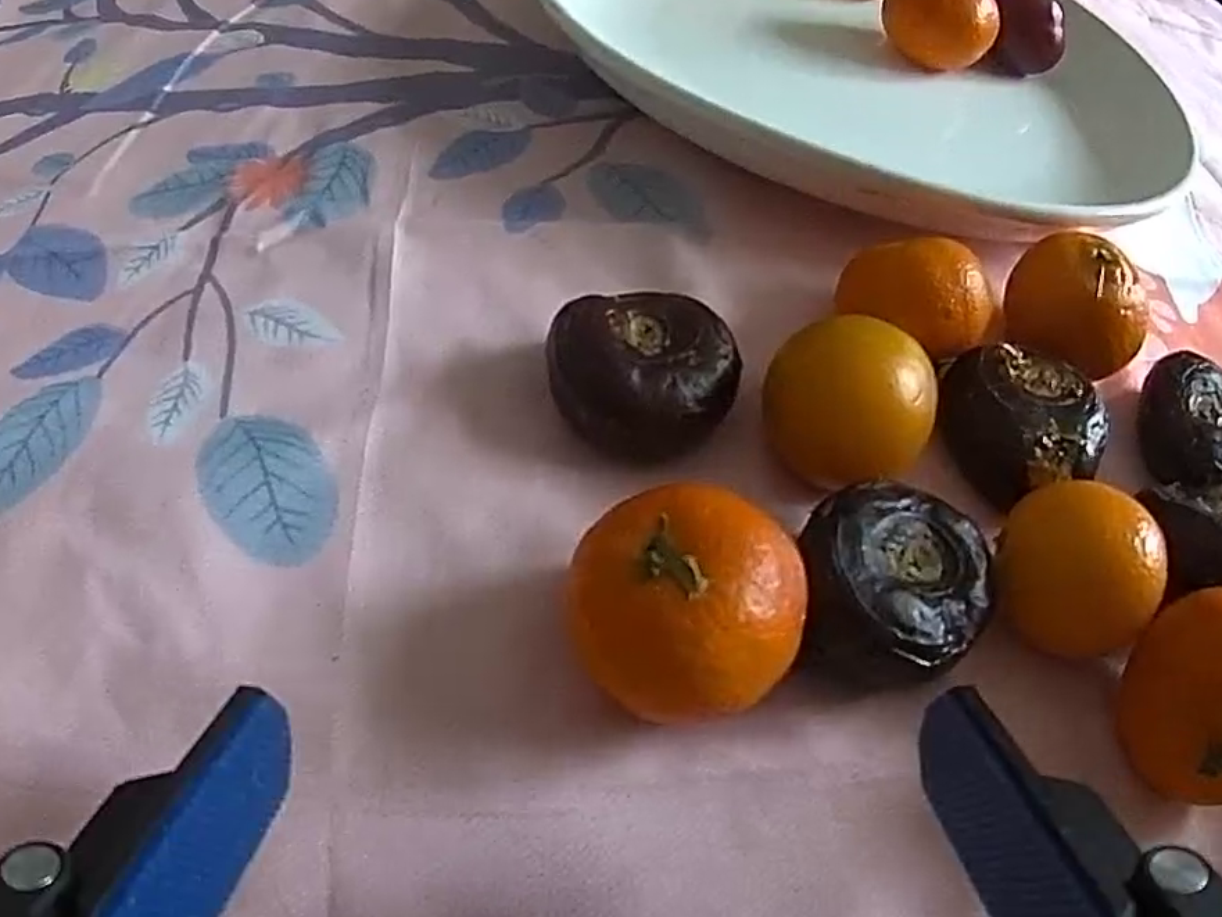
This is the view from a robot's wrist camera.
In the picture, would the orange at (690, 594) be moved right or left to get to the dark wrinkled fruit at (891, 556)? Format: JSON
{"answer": "right"}
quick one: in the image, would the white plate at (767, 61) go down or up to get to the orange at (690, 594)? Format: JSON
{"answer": "down"}
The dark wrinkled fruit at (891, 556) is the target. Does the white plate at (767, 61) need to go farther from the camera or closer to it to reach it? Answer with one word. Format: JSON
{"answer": "closer"}
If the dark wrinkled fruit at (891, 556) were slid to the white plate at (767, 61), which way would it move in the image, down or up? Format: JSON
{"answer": "up"}
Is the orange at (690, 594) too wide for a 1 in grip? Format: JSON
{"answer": true}
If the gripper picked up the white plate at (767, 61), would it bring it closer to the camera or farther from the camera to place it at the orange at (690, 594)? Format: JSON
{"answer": "closer"}
